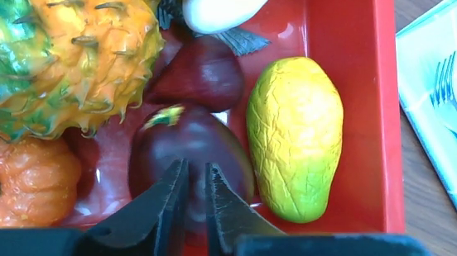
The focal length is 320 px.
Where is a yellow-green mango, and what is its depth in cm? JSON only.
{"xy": [295, 135], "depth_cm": 19.3}
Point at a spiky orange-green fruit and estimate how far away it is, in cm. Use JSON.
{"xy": [51, 31], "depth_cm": 12.6}
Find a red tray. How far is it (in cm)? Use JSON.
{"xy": [349, 40], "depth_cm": 20.9}
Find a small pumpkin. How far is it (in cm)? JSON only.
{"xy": [2, 180], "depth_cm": 17.4}
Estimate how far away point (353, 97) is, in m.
0.208
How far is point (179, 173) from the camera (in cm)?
12.4
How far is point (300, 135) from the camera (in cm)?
19.3
